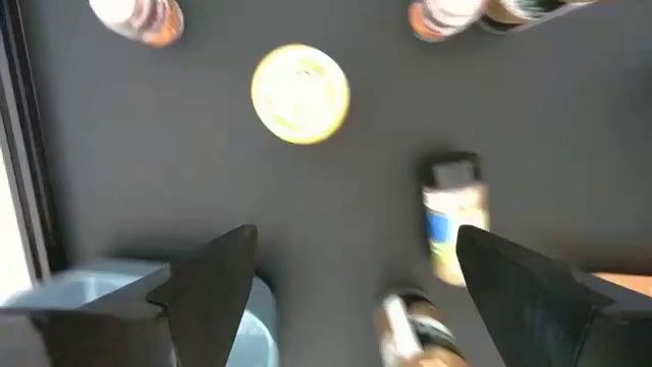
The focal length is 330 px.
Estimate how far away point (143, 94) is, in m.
0.280
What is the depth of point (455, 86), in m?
0.280
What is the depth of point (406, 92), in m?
0.281
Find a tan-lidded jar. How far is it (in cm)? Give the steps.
Location: (144, 19)
Opposite edges: (103, 23), (183, 23)
Apparent size = 183 - 103 = 80 px
Actual size ≈ 5.7 cm
Depth = focal length * actual size / apparent size = 330 * 5.7 / 80 = 23.5 cm
